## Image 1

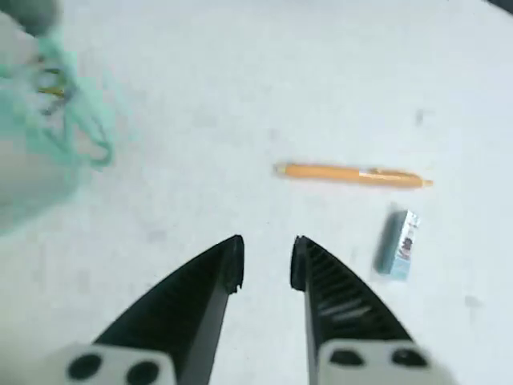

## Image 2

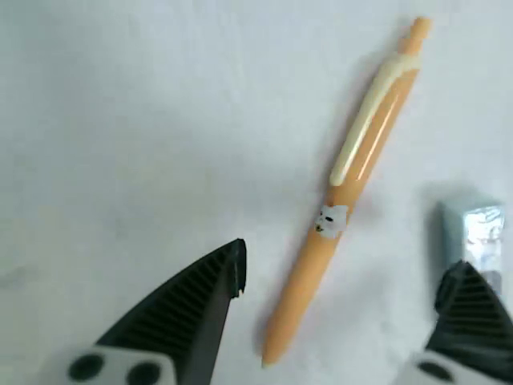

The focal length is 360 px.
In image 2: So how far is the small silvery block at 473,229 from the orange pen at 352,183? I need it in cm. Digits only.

5.2

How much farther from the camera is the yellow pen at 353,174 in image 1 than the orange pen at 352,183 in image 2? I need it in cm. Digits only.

18.7

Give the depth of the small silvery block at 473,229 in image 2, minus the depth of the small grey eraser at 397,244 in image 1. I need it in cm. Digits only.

-18.0

